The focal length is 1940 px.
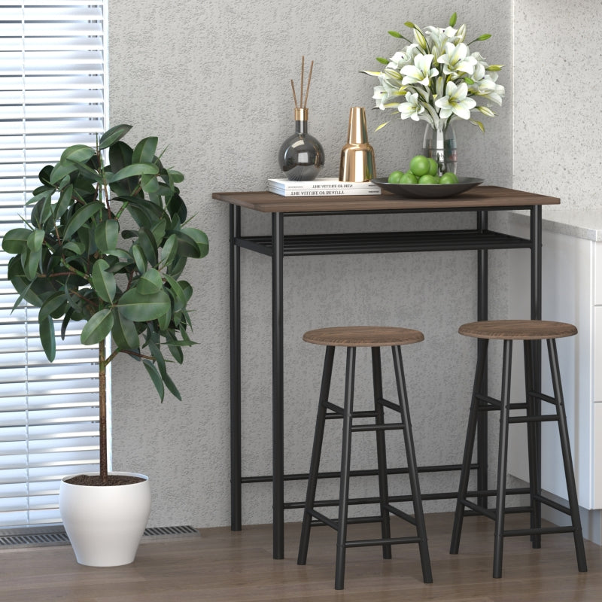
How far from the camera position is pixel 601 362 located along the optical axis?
5.51 m

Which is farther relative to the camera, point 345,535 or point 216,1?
point 216,1

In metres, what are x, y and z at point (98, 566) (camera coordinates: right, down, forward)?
(-0.56, 0.73, 5.37)

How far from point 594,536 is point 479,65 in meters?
1.45

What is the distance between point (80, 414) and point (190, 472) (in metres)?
0.40

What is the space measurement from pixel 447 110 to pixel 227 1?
75cm

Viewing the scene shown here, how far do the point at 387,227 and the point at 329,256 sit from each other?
0.22m

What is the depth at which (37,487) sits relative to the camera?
5.94 metres

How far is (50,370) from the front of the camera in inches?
234

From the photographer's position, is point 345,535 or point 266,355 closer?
point 345,535

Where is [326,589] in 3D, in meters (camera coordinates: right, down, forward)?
(0.07, 0.75, 5.03)

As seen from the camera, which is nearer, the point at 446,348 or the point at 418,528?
the point at 418,528

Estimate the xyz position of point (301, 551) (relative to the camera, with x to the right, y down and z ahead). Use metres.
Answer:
(0.00, 0.69, 5.38)

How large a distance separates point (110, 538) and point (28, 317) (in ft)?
2.91

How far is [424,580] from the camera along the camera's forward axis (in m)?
5.13

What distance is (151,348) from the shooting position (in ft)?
17.4

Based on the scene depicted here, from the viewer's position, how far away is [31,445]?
19.4 ft

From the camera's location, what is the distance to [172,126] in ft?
19.3

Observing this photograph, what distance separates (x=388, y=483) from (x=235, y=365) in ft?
2.49

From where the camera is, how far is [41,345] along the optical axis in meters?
5.95

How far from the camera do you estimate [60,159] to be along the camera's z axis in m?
5.36
